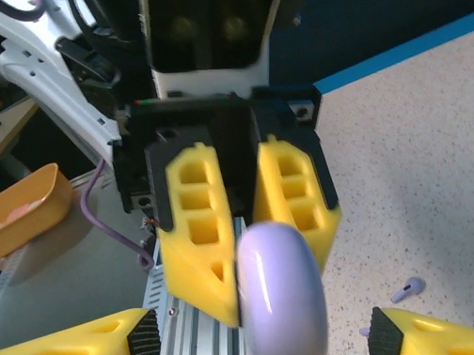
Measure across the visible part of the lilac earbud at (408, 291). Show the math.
True size ≈ 3.2 cm
Opposite edges: (398, 302), (421, 279)
Apparent size = √((421 - 398)² + (302 - 279)²) = 33 px
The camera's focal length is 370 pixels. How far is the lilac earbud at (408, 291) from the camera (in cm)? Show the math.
Depth = focal length · true size / apparent size = 370 · 3.2 / 33 = 35.9 cm
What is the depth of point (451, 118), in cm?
49.9
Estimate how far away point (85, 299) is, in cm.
55.9
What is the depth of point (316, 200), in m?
0.139
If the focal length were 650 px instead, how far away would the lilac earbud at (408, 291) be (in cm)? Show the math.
Depth = focal length · true size / apparent size = 650 · 3.2 / 33 = 63.0 cm
